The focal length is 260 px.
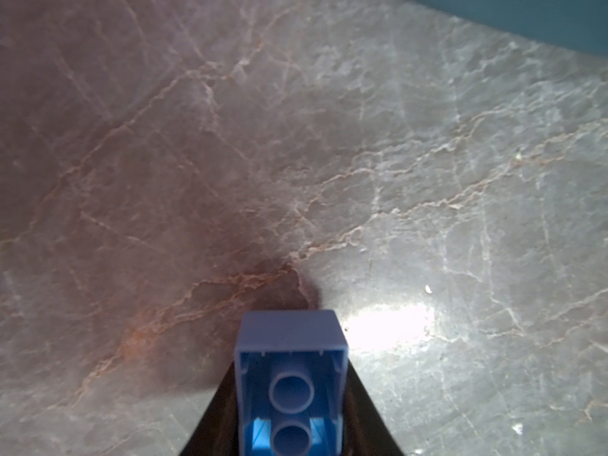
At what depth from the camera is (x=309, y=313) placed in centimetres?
8.9

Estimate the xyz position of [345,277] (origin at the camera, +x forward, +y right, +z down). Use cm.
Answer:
(9.5, 1.5, 1.7)

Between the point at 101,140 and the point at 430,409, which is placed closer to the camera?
the point at 101,140

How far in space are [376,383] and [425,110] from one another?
0.098 m

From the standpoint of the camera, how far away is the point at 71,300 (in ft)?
0.274

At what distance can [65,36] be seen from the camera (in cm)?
7.0

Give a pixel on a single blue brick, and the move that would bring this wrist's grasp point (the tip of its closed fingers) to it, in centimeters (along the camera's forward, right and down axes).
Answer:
[290, 347], offset (-2.2, 0.2, -1.9)

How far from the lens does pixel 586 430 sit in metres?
0.126

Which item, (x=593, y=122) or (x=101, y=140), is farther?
(x=593, y=122)

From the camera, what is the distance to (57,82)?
71 mm

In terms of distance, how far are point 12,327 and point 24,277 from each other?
0.018 m

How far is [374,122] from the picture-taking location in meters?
0.086

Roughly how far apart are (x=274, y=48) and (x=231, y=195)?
1.74 inches

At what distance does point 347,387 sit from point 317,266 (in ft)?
0.118

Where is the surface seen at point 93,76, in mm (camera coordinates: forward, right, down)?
(72, -63, -42)

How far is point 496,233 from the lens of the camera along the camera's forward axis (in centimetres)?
10.0

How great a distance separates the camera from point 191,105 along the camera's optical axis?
78 mm

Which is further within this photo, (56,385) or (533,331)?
(533,331)
